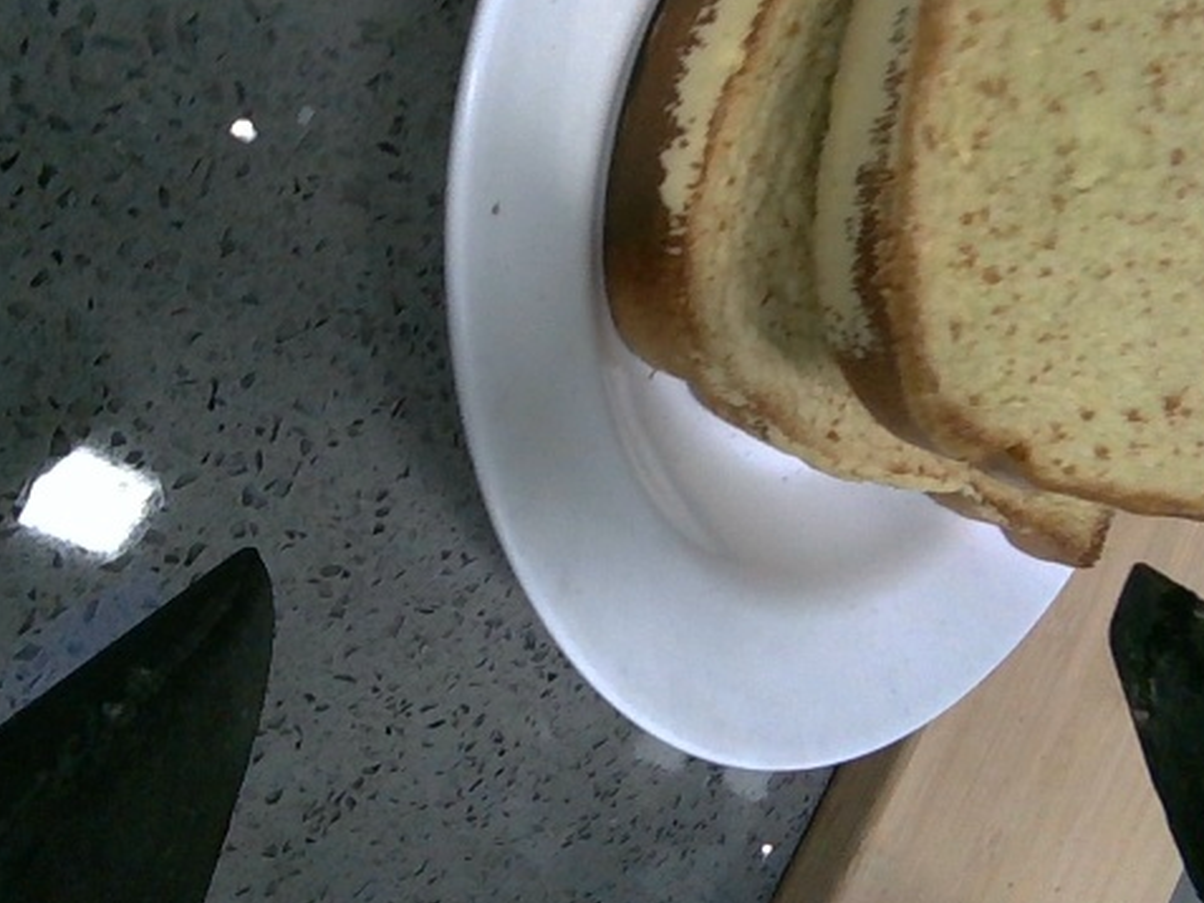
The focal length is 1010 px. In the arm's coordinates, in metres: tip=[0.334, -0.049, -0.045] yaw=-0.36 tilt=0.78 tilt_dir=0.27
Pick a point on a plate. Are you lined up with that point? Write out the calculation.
Plate: at (778, 616)
Where the gripper would land if it went straight down: (512, 535)
Error right in the picture ~ 0.067 m
Error up in the picture ~ -0.025 m
Picture right, in the arm's axes = (cos(yaw), sin(yaw)) = (cos(-0.36), sin(-0.36)) = (0.936, -0.352)
Picture up, in the arm's axes = (-sin(yaw), cos(yaw)) = (0.352, 0.936)
Move = error right * picture right + error up * picture up = 0.067 * (0.936, -0.352) + (-0.025) * (0.352, 0.936) = (0.054, -0.047) m
Goal = tip + move = (0.334, -0.049) + (0.054, -0.047) = (0.388, -0.096) m
Length of the move = sqrt(0.054**2 + (-0.047)**2) = 0.072 m
Lined up (within 0.02 m)? 0.072 >= 0.02, so no
